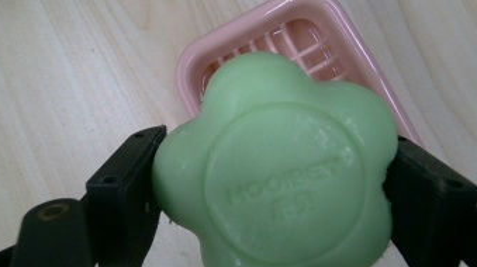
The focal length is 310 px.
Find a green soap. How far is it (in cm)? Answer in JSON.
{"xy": [269, 169], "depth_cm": 6.2}
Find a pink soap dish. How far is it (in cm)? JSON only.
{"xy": [297, 27], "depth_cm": 14.6}
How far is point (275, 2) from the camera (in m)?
0.138
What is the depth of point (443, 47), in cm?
16.3
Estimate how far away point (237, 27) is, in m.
0.138
